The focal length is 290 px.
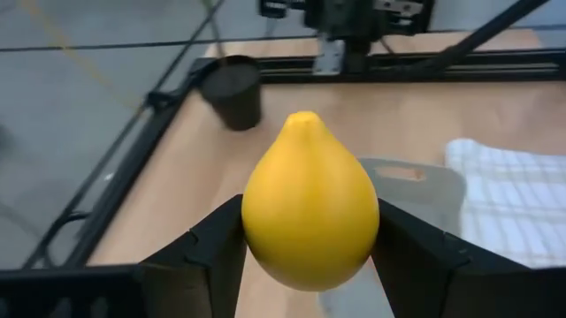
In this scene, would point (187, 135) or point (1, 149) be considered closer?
point (187, 135)

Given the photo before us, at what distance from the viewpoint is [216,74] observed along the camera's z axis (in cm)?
50.0

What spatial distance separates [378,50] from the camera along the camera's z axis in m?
0.596

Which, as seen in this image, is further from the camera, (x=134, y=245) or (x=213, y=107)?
(x=213, y=107)

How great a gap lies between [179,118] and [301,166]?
0.560 metres

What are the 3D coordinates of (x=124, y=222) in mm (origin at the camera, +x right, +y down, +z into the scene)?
(-252, 95, 445)

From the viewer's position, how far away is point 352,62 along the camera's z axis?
0.546 metres

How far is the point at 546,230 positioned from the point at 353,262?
1.227ft

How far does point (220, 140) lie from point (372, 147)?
267 mm

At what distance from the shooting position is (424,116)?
0.483m

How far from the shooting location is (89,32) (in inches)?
118.88

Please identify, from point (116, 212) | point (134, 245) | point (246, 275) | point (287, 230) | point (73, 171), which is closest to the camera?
point (287, 230)

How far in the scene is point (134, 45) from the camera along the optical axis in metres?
2.652

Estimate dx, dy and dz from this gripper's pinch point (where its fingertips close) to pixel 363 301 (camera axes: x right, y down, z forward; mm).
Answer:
(78, 139, 212)

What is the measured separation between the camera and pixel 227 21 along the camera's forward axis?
2616mm

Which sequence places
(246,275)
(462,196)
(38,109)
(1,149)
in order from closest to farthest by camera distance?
1. (462,196)
2. (246,275)
3. (1,149)
4. (38,109)

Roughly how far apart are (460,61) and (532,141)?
0.640 ft

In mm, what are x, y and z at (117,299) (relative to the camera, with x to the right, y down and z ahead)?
(-21, 17, 36)

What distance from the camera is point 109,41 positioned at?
9.219ft

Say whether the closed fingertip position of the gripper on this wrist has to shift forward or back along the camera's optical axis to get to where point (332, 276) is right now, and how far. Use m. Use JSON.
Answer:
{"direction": "back", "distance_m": 0.031}

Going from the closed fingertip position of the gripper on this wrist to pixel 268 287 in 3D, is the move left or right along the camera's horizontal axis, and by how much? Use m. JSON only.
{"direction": "left", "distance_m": 0.031}

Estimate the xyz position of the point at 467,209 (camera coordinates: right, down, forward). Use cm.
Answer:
(22.1, 5.9, 34.5)

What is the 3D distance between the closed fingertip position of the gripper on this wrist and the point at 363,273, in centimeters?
27.2

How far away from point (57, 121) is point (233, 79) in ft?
7.483

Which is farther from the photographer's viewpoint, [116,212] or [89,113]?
[89,113]

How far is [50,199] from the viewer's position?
1.627m
